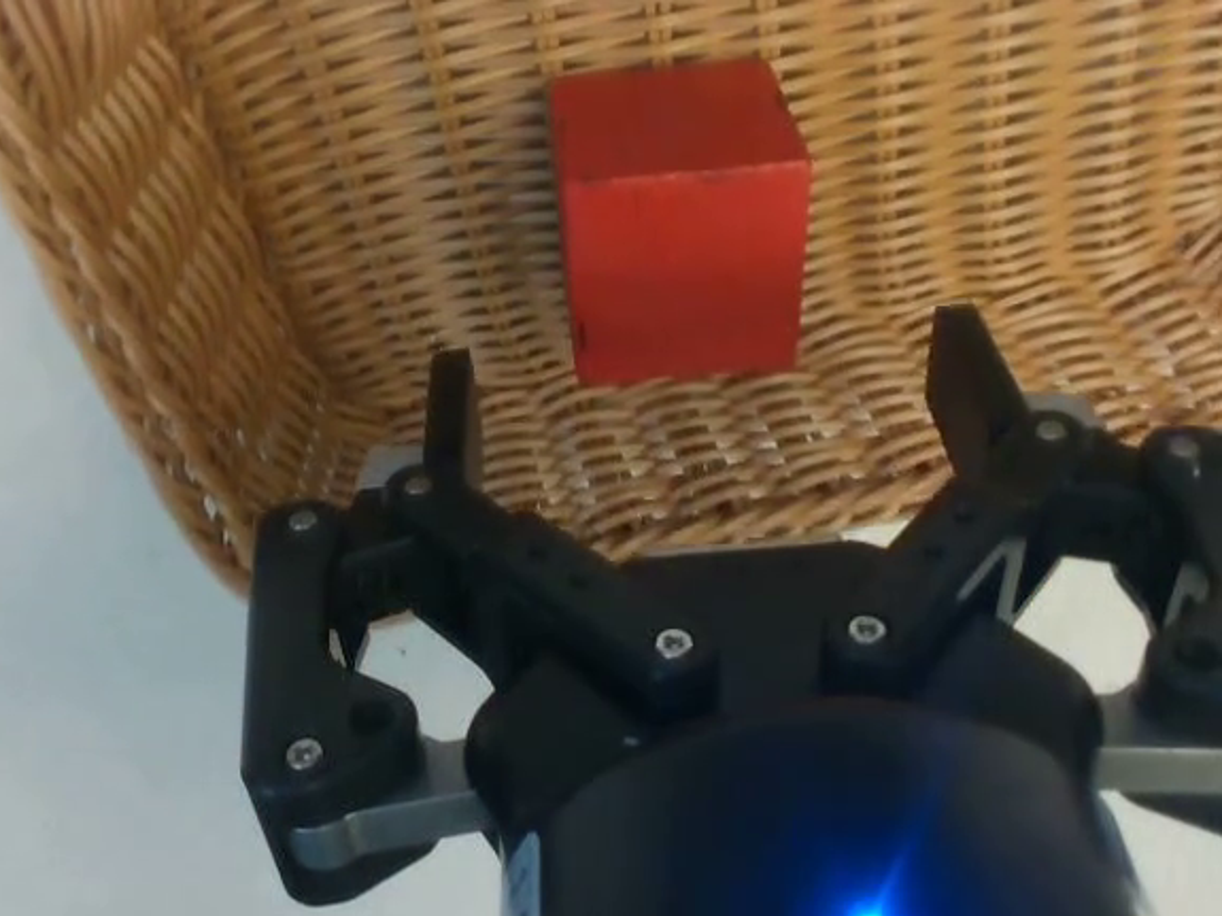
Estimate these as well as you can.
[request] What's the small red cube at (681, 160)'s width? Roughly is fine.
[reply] Approximately 5 centimeters.
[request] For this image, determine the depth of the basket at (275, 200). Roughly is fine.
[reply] Somewhere near 31 centimeters.
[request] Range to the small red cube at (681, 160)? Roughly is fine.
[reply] About 26 centimeters.
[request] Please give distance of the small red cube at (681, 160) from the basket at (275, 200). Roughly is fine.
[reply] Close to 11 centimeters.
